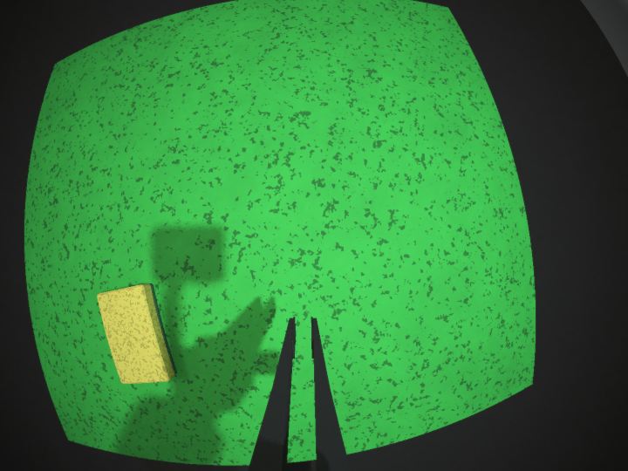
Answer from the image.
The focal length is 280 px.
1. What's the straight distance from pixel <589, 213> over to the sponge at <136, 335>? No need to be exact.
That's roughly 2015 mm.
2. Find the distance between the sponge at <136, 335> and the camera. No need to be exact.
The camera is 235 mm from the sponge at <136, 335>.
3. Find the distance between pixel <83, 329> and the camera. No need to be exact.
It's roughly 251 mm from the lens.
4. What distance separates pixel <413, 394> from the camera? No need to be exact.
About 275 mm from the camera.
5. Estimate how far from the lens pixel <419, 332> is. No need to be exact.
Looks like 282 mm.
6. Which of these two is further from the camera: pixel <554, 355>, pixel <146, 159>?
Looks like pixel <554, 355>.
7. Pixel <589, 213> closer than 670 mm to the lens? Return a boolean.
false
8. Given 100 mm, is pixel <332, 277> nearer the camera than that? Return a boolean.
false
